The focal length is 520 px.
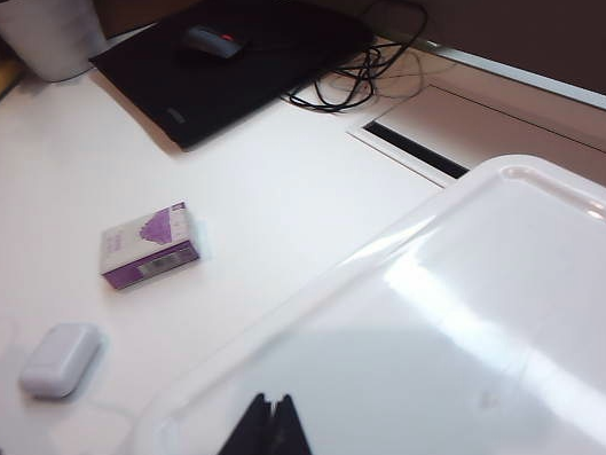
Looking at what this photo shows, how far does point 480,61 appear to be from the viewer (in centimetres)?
54.0

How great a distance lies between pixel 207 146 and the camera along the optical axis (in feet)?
1.863

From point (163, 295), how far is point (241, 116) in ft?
0.811

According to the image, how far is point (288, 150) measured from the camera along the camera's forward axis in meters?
0.521

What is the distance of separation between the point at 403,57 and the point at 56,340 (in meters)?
0.452

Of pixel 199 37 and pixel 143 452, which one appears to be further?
pixel 199 37

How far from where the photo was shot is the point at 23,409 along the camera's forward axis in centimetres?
37.9

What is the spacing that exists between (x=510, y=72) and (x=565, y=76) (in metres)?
0.084

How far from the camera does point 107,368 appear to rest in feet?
1.264

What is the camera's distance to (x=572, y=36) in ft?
1.313

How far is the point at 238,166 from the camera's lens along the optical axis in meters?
0.525

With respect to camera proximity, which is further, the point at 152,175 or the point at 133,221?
the point at 152,175

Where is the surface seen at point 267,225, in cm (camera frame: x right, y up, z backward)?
(-3.0, 0.2, -44.9)

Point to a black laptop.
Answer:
(238, 55)

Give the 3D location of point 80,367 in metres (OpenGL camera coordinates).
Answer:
(-0.156, -0.098, -0.377)

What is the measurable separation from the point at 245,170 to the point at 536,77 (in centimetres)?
29.7

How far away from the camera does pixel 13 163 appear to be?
0.661 m

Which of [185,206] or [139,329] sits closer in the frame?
[139,329]
